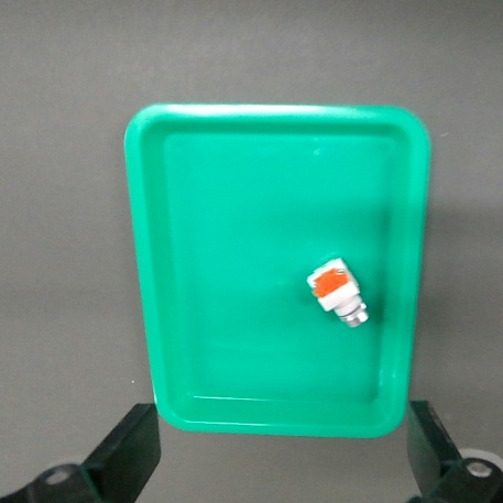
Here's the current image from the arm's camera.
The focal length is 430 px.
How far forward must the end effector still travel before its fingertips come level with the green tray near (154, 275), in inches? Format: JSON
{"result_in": 9.7}
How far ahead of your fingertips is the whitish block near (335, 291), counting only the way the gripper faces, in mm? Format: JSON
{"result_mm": 238}
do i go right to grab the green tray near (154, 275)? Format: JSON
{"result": false}
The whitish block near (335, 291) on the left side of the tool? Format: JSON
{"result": false}
